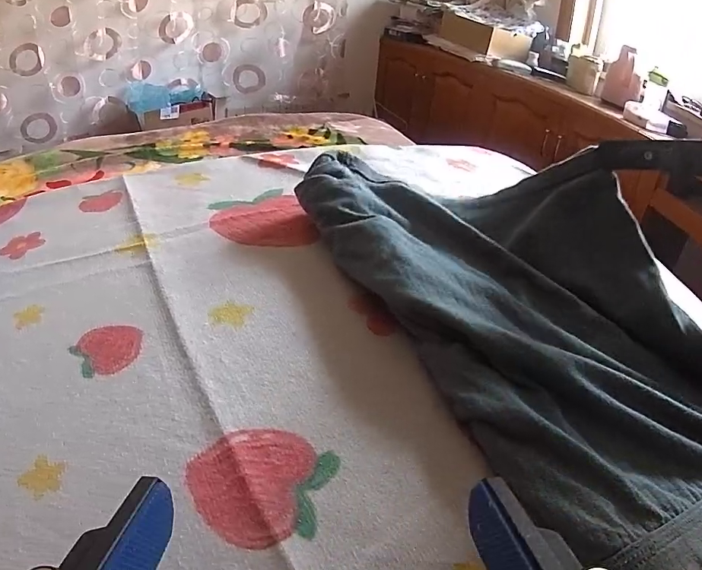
For this photo, is the cluttered wooden cabinet at (484,93) or the strawberry-print sheet at (179,351) closer to the camera?
strawberry-print sheet
What depth would a depth sensor at the camera report for the spot at (568,122)? Report lengths in feet. Digits only.
4
please estimate depth for the spot at (358,85)
Report lengths in feet. Digits only.
7
